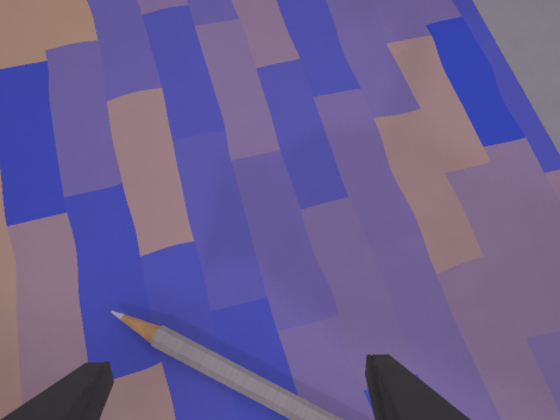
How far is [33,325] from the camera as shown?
0.21 metres

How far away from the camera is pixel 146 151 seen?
0.25 metres

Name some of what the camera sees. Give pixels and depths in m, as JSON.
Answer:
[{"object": "pencil", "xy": [258, 389], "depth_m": 0.196}]

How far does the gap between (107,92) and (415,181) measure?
0.543ft

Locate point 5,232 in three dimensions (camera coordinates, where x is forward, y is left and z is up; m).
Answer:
(0.227, 0.124, -0.010)

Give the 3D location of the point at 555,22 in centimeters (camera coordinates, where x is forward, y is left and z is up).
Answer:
(149.6, -84.5, 57.4)

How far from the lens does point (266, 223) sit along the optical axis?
0.772 feet

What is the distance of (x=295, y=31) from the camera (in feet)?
0.94

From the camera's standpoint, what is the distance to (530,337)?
0.22 m

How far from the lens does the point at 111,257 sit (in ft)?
0.74

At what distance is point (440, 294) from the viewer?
22.5 cm

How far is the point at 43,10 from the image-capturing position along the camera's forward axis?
281 mm
